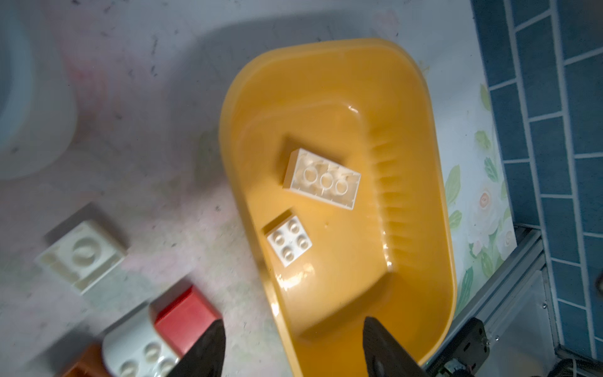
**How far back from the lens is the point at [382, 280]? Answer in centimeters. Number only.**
24

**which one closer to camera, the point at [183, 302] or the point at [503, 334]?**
point at [183, 302]

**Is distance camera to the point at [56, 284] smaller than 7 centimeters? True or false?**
False.

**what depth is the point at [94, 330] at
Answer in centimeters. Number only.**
15

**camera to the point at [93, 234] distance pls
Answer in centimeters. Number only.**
14

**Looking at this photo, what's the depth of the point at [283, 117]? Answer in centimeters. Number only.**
18

